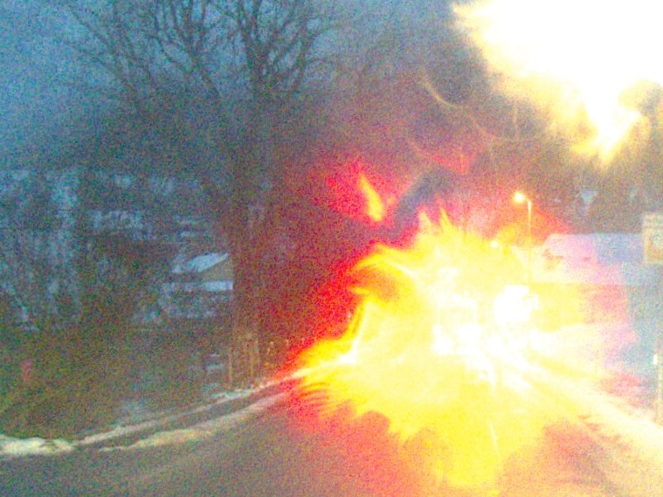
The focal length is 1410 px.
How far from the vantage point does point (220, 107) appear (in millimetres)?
47945

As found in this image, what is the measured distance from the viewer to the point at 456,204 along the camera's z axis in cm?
7214

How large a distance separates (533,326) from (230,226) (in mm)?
28613

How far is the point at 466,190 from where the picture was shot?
72.1m

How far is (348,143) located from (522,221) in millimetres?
26297

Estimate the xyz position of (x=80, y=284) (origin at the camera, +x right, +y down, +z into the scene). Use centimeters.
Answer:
(-497, 70, 2914)

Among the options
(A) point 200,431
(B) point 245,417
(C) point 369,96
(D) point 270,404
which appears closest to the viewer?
(A) point 200,431

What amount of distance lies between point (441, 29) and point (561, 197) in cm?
2673

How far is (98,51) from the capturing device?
42334 mm

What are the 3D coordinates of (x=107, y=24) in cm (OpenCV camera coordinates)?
(-700, -673, 4632)

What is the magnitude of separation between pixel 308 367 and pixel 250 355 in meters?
11.6

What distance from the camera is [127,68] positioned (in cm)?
4648

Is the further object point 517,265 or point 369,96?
point 517,265

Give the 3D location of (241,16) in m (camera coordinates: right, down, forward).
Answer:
(-2.81, -7.01, 45.95)

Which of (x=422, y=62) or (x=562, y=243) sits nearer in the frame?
(x=422, y=62)

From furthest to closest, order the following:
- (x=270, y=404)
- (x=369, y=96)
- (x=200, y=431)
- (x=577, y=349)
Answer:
(x=577, y=349), (x=369, y=96), (x=270, y=404), (x=200, y=431)

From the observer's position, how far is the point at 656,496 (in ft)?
39.4

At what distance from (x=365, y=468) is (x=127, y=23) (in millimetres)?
26888

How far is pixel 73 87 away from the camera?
4121cm

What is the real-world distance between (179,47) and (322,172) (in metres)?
6.84

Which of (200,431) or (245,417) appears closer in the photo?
(200,431)

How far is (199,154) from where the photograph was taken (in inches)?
1828

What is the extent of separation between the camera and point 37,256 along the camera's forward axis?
103 ft
